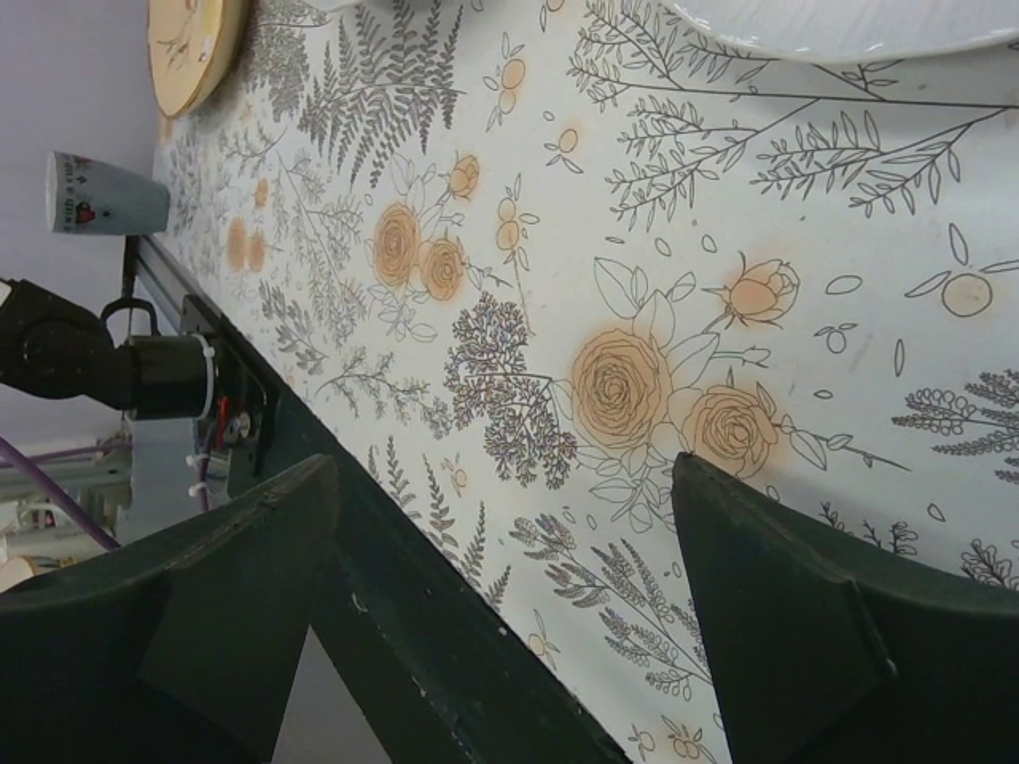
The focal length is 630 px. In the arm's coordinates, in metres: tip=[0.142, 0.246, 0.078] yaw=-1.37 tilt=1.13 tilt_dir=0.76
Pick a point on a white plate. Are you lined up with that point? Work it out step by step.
White plate: pixel (808, 31)
Where the gripper would land, going straight down: (662, 452)
Error right in the image ~ 0.060 m
Error up in the image ~ 0.090 m
Image right, in the arm's axes = (cos(yaw), sin(yaw)) = (cos(-1.37), sin(-1.37)) = (0.199, -0.980)
Image up, in the arm's axes = (-sin(yaw), cos(yaw)) = (0.980, 0.199)
Move = error right * image right + error up * image up = 0.060 * (0.199, -0.980) + 0.090 * (0.980, 0.199) = (0.100, -0.041) m
New position = tip + move = (0.142, 0.246) + (0.100, -0.041) = (0.242, 0.205) m
Distance to move = sqrt(0.100**2 + (-0.041)**2) = 0.108 m
Lined up (within 0.02 m)? 0.108 >= 0.02, so no
